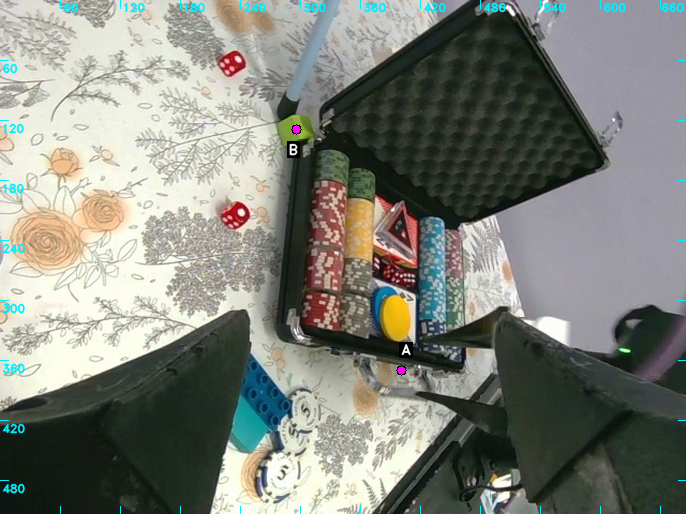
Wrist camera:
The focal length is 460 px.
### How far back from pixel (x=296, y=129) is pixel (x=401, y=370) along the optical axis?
Approx. 8 cm

